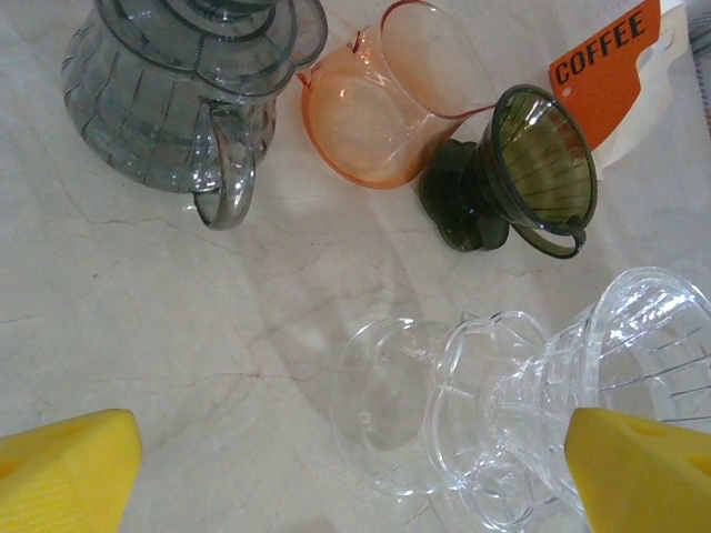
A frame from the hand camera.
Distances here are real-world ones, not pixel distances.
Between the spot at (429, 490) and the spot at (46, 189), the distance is 28.5 cm.
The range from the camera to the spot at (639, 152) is 52.7 cm.
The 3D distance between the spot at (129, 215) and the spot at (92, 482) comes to 18.3 cm.
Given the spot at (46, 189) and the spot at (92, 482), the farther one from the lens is the spot at (46, 189).
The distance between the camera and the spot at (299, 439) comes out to 25.1 cm.
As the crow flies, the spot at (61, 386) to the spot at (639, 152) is 61.9 cm.
